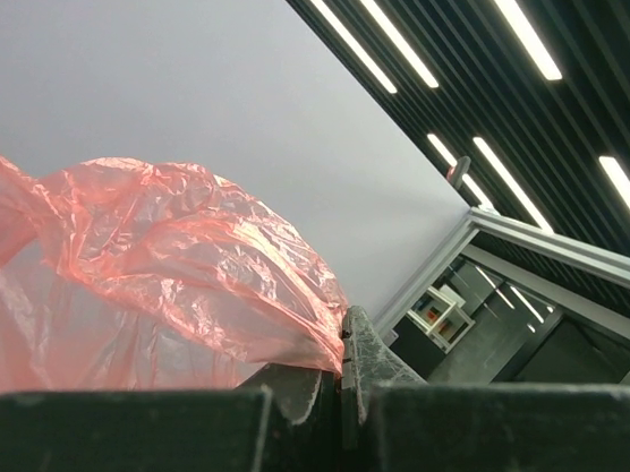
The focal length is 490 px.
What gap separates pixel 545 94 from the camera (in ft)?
8.26

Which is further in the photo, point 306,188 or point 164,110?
point 306,188

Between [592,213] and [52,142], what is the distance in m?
3.23

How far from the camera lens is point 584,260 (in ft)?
2.22

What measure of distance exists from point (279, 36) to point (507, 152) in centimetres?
295.5

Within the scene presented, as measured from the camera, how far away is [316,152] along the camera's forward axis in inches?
33.72

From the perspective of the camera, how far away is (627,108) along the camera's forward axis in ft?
7.13

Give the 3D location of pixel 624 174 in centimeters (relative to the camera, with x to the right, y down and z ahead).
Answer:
(163.7, -32.4, 247.8)

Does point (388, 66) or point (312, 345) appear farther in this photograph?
point (388, 66)

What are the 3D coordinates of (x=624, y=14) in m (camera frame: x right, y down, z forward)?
(1.172, -0.841, 1.786)

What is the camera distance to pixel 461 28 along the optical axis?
2.67 m

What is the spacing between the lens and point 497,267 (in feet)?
17.23

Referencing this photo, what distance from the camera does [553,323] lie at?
4504 mm

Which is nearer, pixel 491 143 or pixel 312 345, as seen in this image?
pixel 312 345

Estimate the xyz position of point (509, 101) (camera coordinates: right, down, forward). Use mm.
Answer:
(1155, -800, 2851)

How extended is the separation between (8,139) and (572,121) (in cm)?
257.1

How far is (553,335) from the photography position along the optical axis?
4.52 meters

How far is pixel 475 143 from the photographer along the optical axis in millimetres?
3668

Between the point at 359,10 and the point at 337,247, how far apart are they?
309.2cm

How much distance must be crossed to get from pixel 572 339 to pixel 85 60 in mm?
4715

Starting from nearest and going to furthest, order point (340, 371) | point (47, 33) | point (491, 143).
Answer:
1. point (340, 371)
2. point (47, 33)
3. point (491, 143)

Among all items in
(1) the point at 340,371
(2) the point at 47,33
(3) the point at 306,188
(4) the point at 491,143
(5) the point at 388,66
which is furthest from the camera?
(5) the point at 388,66

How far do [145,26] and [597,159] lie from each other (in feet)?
8.46
